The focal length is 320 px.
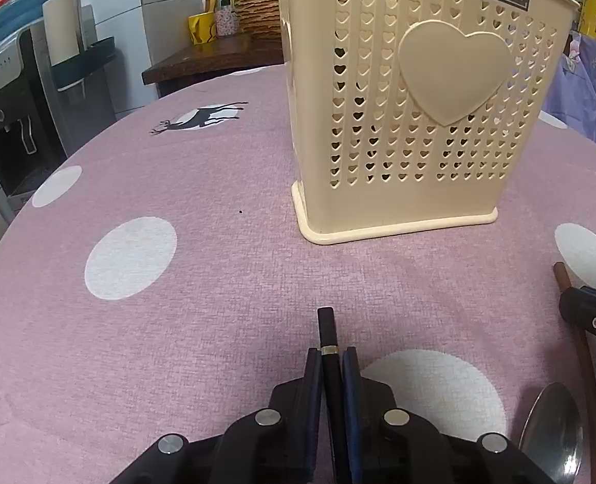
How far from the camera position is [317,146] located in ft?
0.43

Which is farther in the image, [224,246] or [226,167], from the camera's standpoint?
[226,167]

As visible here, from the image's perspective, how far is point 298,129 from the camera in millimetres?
135

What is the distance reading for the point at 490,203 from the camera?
171 millimetres

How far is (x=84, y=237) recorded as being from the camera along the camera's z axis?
0.653 ft

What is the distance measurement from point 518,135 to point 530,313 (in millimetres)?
98

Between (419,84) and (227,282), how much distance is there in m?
0.13

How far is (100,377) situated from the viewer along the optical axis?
123 millimetres

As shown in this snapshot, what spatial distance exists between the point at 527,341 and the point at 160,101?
0.49 metres

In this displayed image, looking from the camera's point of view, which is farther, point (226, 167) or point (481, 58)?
point (226, 167)

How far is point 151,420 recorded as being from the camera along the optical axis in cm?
11.0

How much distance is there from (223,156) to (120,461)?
0.22 meters

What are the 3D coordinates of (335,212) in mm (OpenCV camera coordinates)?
(19, -15, 162)

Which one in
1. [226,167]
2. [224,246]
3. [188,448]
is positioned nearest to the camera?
[188,448]

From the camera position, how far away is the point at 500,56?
9.9 centimetres

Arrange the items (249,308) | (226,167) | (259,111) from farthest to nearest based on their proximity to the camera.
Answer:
1. (259,111)
2. (226,167)
3. (249,308)

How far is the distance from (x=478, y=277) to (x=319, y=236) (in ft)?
0.30

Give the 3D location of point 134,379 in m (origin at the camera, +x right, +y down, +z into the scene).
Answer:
(-0.078, 0.061, 0.123)

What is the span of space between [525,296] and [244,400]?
0.15m

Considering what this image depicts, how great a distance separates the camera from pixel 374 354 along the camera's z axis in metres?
0.13

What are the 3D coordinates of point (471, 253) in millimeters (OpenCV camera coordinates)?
(100, 5, 163)

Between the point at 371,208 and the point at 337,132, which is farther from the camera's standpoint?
the point at 371,208

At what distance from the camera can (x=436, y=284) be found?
0.15 m
